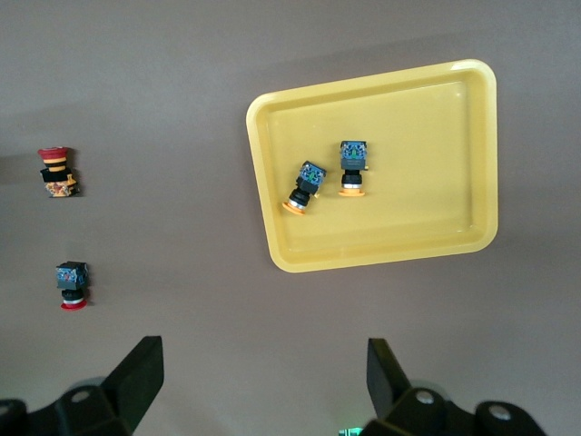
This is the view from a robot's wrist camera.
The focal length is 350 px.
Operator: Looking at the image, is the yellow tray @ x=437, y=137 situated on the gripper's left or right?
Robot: Right
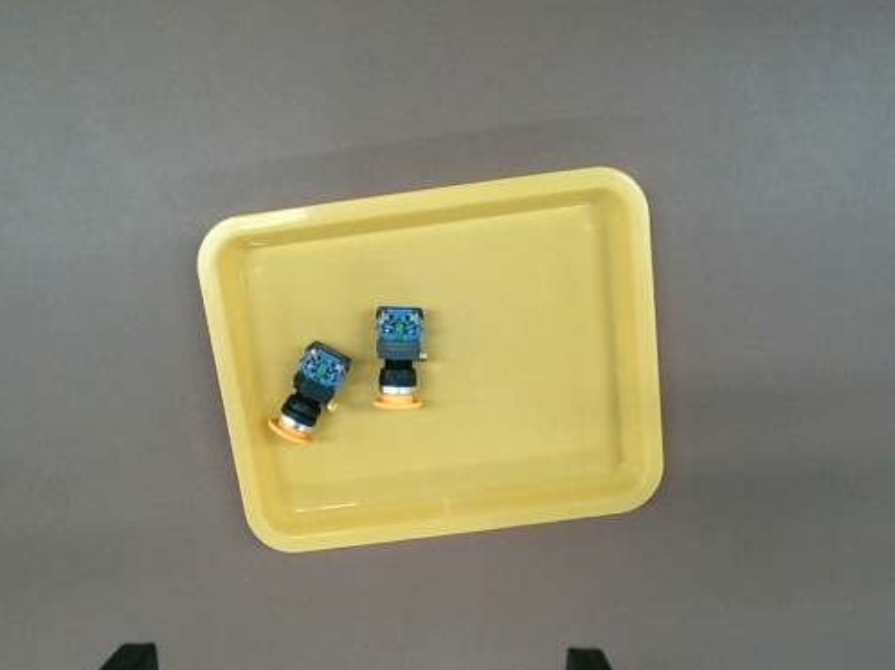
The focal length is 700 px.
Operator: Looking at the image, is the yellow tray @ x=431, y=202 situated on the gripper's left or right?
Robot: Right
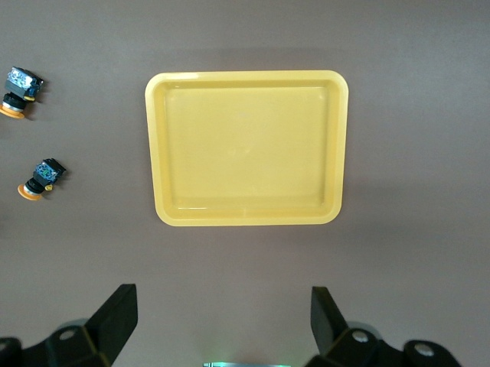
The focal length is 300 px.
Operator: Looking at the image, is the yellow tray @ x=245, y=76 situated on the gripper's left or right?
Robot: Right
